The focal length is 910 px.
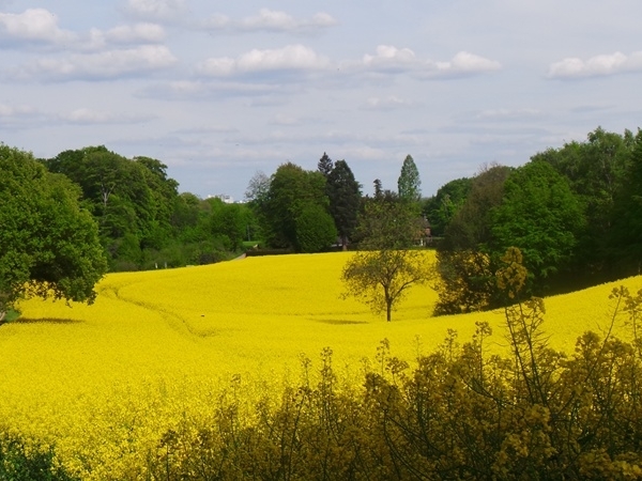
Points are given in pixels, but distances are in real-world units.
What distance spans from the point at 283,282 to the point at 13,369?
3758 cm

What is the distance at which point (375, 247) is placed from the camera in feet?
174

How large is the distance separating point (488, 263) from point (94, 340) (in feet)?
96.2

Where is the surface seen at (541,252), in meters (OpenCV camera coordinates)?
(13.53, 0.75, 56.25)

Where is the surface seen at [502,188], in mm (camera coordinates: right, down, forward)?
(13103, -3751, 66271)

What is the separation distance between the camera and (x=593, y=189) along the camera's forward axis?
7377 centimetres

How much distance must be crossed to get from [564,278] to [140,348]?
33626 millimetres

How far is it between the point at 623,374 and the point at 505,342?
793 inches

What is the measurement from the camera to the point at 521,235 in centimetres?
5665

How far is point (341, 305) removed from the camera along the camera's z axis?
6135cm

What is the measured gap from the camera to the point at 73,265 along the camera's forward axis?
47247 millimetres

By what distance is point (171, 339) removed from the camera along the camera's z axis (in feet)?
127

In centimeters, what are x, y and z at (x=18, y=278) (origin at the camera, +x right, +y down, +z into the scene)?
(-1478, 186, 4416)

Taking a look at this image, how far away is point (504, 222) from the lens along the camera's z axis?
5801cm

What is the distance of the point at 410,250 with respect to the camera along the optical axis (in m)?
53.9

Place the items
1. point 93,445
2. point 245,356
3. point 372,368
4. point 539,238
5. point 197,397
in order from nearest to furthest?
point 93,445, point 197,397, point 372,368, point 245,356, point 539,238

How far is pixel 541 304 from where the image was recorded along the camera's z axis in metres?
6.24

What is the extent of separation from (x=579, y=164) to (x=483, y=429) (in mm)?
77829

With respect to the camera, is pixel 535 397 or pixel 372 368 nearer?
pixel 535 397

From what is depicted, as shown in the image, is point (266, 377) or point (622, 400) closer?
point (622, 400)

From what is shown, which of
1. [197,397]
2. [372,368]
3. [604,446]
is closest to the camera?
[604,446]

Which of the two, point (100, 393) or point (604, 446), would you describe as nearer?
point (604, 446)

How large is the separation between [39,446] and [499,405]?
13.4 meters
